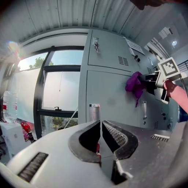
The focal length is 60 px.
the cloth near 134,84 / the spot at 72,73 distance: 1023 millimeters
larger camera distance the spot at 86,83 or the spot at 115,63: the spot at 115,63
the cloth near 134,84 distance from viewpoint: 215 millimeters
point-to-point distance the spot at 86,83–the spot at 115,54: 256 millimeters
